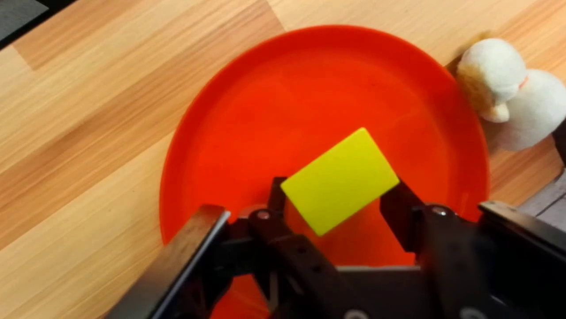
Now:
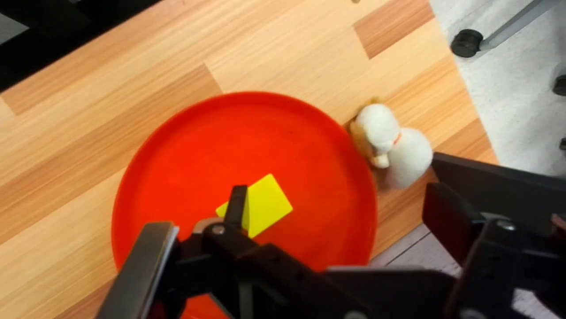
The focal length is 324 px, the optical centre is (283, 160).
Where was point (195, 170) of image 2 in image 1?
[257, 134]
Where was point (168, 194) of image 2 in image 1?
[225, 165]
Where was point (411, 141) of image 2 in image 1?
[543, 85]
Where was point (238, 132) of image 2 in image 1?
[309, 84]
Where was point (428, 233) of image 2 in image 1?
[549, 206]
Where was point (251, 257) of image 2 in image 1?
on the gripper
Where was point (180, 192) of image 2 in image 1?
[240, 163]
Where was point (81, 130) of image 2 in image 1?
[115, 86]
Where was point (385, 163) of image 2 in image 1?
[505, 115]
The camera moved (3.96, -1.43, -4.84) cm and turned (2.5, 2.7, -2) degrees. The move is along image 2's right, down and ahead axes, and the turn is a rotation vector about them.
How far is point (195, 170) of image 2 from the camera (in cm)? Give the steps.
In image 1: (257, 134)
Lens distortion: small
Corrected for the turn = (257, 134) rotated by (-2.5, -2.7, 2) degrees = (242, 147)
Shift in x = 242 − 195 = 47 px
Pixels from centre = 242 − 283 = -41 px
Depth = (focal length × move right − pixels from centre × move ahead) ÷ shift = (324 × 3.96 − (-41) × (-4.84)) ÷ 47 = (1283.04 − 198.44) ÷ 47 = 1084.6 ÷ 47 = 23.1 cm
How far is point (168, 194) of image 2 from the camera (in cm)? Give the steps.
In image 1: (225, 165)
Lens distortion: small
Corrected for the turn = (225, 165) rotated by (-2.5, -2.7, 2) degrees = (209, 177)
Shift in x = 209 − 168 = 41 px
Pixels from centre = 209 − 283 = -74 px
Depth = (focal length × move right − pixels from centre × move ahead) ÷ shift = (324 × 3.96 − (-74) × (-4.84)) ÷ 41 = (1283.04 − 358.16) ÷ 41 = 924.88 ÷ 41 = 22.6 cm
